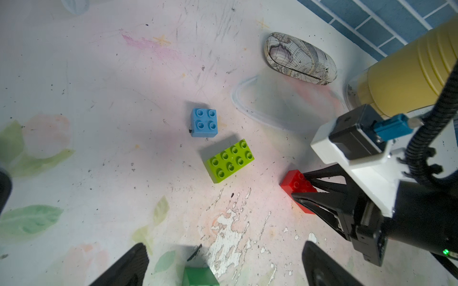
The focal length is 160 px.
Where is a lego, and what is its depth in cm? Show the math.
Position in the image: (204, 122)
Edge pixels: (191, 122), (217, 122)
Apparent span = 217 - 191 = 26 px
Physical span ≈ 3.4 cm
Depth = focal length * physical span / apparent span = 160 * 3.4 / 26 = 20.9 cm
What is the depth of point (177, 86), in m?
0.227
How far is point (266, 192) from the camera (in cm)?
24.7
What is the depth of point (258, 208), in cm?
23.8
